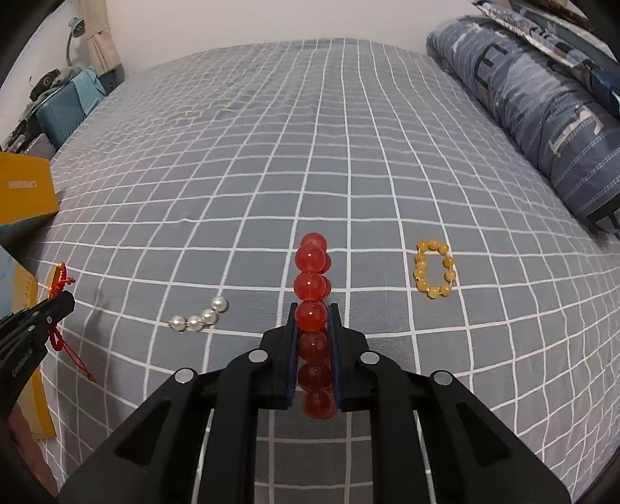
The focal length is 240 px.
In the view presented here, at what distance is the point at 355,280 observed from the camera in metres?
0.19

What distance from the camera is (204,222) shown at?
22.0 cm

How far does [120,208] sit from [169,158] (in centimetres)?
11.4

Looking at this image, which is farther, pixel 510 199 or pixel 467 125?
pixel 467 125

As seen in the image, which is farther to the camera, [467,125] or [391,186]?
[467,125]

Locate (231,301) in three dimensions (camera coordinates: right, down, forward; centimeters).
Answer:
(-6.5, 3.8, 17.2)

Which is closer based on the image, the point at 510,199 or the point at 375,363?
the point at 375,363

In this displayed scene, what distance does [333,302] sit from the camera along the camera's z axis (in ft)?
0.57

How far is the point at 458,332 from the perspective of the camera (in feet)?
0.52

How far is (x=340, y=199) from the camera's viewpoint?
241mm

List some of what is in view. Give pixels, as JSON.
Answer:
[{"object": "red bead bracelet", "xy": [310, 285]}, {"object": "short pearl strand", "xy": [210, 316]}, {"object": "rolled blue quilt", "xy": [543, 108]}, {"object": "yellow bead bracelet", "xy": [433, 269]}]

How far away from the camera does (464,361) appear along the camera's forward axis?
0.473 feet

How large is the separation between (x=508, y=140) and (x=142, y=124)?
904 mm

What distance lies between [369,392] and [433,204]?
0.23m

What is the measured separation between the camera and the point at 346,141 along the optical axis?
32.0 cm

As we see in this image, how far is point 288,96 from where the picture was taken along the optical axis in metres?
0.43

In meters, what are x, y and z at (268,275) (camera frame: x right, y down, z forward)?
(-0.038, 0.018, 0.187)

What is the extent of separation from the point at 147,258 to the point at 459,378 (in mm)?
293
